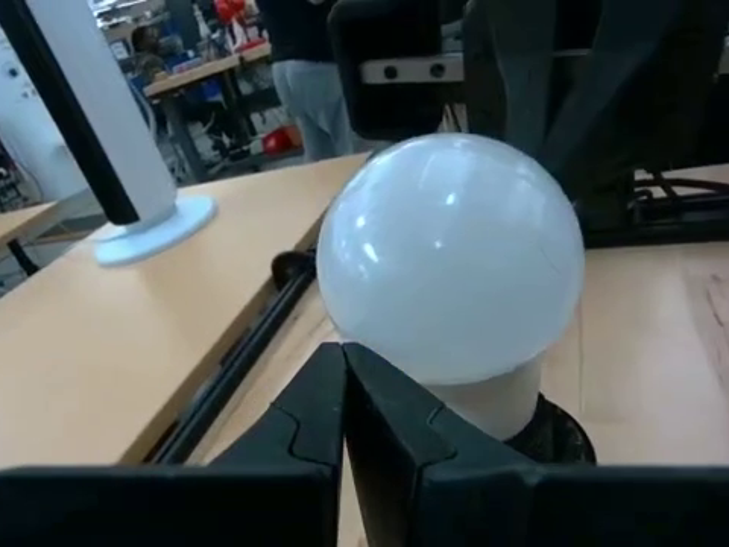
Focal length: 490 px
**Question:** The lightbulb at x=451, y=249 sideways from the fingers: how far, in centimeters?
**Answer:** Right: 2.2 centimeters.

